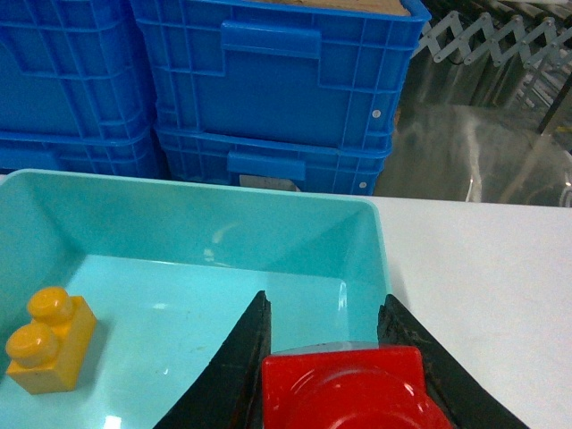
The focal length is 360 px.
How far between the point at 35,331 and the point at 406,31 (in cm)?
41.3

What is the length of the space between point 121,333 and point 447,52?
1271 mm

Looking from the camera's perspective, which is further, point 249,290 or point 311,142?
point 311,142

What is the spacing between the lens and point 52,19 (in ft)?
1.127

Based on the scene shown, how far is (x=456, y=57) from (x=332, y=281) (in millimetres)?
1191

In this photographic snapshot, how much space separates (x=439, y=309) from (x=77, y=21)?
0.452 metres

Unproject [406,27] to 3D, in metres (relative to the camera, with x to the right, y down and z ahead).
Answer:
(0.115, -0.198, 0.357)

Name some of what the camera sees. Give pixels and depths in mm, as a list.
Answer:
- red block (349, 393): 61 mm
- blue box (224, 228): 331 mm
- folding lattice (487, 37): 1140 mm

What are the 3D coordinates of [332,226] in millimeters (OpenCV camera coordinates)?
(37, 3, 319)

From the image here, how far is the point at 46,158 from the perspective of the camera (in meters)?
0.444

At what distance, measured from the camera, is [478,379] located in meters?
0.304

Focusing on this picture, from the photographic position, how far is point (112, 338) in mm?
301

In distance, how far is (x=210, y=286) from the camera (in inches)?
13.63

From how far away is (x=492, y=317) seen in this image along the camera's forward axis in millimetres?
347

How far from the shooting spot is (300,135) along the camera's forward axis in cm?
45.2

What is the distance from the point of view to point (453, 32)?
3.728 feet

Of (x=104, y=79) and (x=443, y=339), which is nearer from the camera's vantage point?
(x=443, y=339)

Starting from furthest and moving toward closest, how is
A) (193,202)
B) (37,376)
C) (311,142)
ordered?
1. (311,142)
2. (193,202)
3. (37,376)
